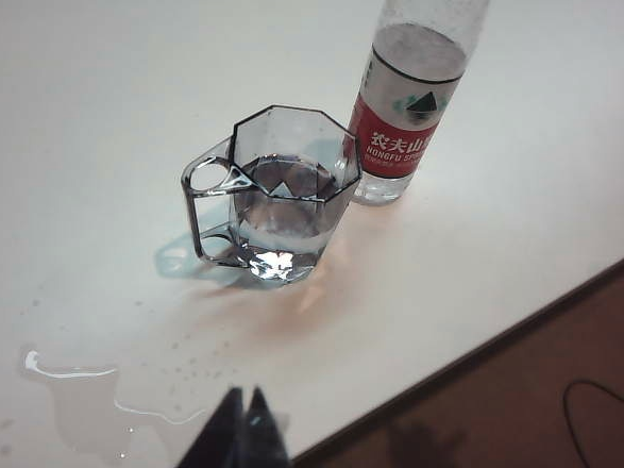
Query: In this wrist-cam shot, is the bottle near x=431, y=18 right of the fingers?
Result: yes
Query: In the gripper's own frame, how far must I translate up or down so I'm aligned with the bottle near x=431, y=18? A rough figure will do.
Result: 4 cm up
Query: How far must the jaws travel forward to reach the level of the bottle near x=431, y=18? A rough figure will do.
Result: roughly 23 cm
